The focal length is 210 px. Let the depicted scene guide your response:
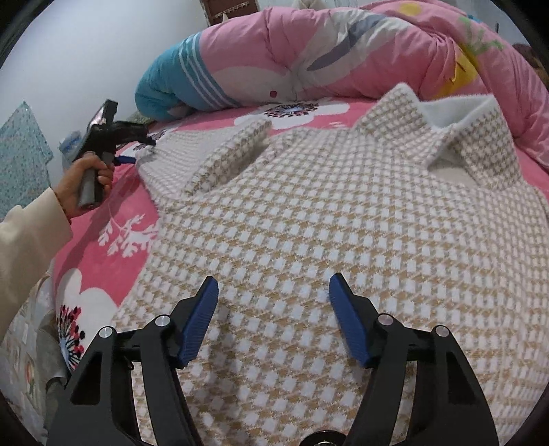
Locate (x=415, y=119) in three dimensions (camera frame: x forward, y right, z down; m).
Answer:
(0.192, 0.177, -0.134)

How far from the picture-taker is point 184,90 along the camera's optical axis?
0.466m

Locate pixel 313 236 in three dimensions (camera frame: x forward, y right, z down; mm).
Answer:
(138, 27, 6)

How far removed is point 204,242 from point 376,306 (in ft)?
0.414

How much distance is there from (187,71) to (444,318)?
24.79 inches

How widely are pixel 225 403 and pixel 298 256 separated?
10.0 cm

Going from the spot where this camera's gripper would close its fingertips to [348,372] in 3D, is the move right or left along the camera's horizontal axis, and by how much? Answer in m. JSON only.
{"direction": "right", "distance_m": 0.038}

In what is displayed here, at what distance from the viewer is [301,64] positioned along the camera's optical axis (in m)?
0.383

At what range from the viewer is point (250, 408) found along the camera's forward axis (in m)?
0.081

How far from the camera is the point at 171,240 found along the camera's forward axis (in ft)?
0.550

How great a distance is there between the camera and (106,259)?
6.77 inches

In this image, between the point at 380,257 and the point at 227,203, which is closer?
the point at 380,257

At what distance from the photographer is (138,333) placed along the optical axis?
0.069 m

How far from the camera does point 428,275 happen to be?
0.103 m

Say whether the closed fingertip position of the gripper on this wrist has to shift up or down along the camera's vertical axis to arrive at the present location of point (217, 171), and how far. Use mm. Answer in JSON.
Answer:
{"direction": "up", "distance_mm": 93}

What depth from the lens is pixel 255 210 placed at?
0.164 meters

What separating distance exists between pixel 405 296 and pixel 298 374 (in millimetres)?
74

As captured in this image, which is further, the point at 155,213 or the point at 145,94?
the point at 145,94

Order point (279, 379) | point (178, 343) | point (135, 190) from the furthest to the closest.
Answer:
point (135, 190)
point (279, 379)
point (178, 343)

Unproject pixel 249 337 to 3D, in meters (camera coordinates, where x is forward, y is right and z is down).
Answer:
(0.112, -0.013, 0.064)

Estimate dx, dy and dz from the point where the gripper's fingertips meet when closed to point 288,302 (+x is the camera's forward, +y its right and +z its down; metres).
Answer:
(-0.009, 0.009, 0.008)

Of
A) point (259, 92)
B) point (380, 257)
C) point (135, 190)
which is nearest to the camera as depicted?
point (380, 257)

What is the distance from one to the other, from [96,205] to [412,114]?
42.4 centimetres

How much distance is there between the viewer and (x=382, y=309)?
0.101 m

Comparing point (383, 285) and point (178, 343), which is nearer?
point (178, 343)

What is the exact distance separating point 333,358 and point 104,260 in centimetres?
22.6

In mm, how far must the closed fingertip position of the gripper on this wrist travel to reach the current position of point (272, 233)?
38
